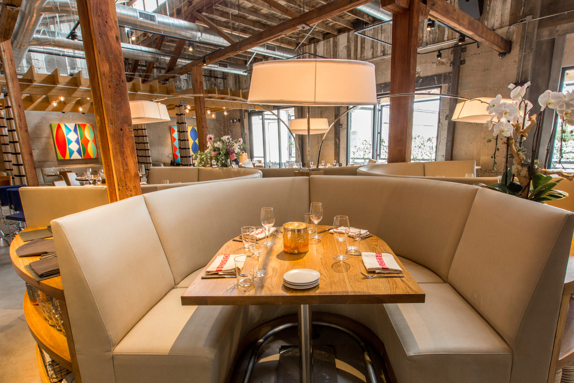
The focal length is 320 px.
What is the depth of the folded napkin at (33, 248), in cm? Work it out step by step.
Edge pixels: (15, 251), (54, 243)
Actual span: about 24.0 cm
Span in the image = sqrt((54 - 15)^2 + (251 - 243)^2) = 40 px
Distance from the camera = focal length * actual span / span in the image = 320 * 24.0 / 40 = 192.0 cm
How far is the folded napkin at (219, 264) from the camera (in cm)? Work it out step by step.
Edge pixels: (205, 271), (235, 270)
Actual span: about 13.4 cm
Span in the image = sqrt((235 - 205)^2 + (271 - 270)^2) = 30 px
Distance from the camera = focal length * actual span / span in the image = 320 * 13.4 / 30 = 142.9 cm
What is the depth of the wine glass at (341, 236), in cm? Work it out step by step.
Edge pixels: (341, 215), (340, 260)
Actual span: about 22.7 cm
Span in the image = sqrt((341 - 340)^2 + (260 - 215)^2) = 45 px
Distance from the camera = focal length * actual span / span in the image = 320 * 22.7 / 45 = 161.4 cm
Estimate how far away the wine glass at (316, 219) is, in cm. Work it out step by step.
Edge pixels: (316, 202), (316, 239)
Actual span: about 21.1 cm
Span in the image = 239 - 202 = 37 px
Distance from the camera = focal length * actual span / span in the image = 320 * 21.1 / 37 = 182.5 cm
